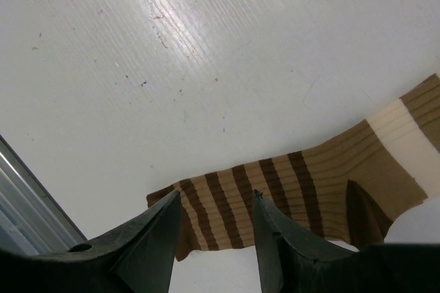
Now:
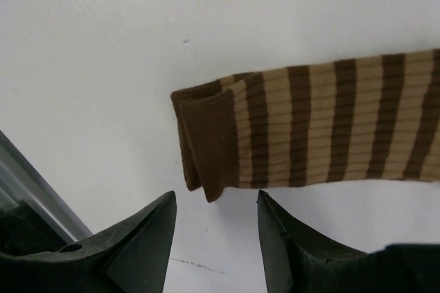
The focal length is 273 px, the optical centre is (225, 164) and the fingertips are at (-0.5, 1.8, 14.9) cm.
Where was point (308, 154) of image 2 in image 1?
[237, 225]
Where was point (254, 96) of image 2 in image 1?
[191, 193]
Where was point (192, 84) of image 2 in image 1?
[160, 188]
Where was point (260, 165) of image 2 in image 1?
[208, 234]
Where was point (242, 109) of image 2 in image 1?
[186, 201]
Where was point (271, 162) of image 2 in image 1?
[214, 232]
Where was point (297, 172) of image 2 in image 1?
[234, 237]
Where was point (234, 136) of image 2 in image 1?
[187, 216]
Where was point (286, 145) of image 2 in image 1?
[220, 221]
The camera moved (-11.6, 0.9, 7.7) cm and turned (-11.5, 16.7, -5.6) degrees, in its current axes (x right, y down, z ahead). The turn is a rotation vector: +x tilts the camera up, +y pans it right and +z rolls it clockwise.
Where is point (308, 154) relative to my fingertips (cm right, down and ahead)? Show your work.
Same point in image 1: (237, 225)
Lens distortion: small
Corrected for the turn = (237, 225) rotated by (11.5, -16.7, 5.6) degrees = (153, 167)
Parallax in x = 153 - 308 = -155 px
Pixels from centre = 153 - 225 = -72 px
Depth = (focal length * move right - pixels from centre * move ahead) / parallax = (273 * (-11.6) - (-72) * 7.7) / (-155) = (-3166.8 - (-554.4)) / (-155) = -2612.4 / (-155) = 16.9 cm
Right of the camera = (x - centre x) * depth / focal length = (308 - 225) * 16.9 / 273 = 5.1 cm
Down from the camera = (y - centre y) * depth / focal length = (154 - 164) * 16.9 / 273 = -0.6 cm
From the fingertips = (right, down, depth) - fingertips = (5.1, -0.6, 16.9) - (-0.5, 1.8, 14.9) = (5.6, -2.4, 2.0) cm
Between the fingers? no
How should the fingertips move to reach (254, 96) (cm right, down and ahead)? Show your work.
Same point in image 1: (191, 193)
Lens distortion: small
Corrected for the turn = (191, 193) rotated by (11.5, -16.7, 5.6) degrees = (104, 130)
Parallax in x = 104 - 254 = -150 px
Pixels from centre = 104 - 225 = -121 px
Depth = (focal length * move right - pixels from centre * move ahead) / parallax = (273 * (-11.6) - (-121) * 7.7) / (-150) = (-3166.8 - (-931.7)) / (-150) = -2235.1 / (-150) = 14.9 cm
Right of the camera = (x - centre x) * depth / focal length = (254 - 225) * 14.9 / 273 = 1.6 cm
Down from the camera = (y - centre y) * depth / focal length = (96 - 164) * 14.9 / 273 = -3.7 cm
From the fingertips = (right, down, depth) - fingertips = (1.6, -3.7, 14.9) - (-0.5, 1.8, 14.9) = (2.1, -5.5, 0.0) cm
Between the fingers? no
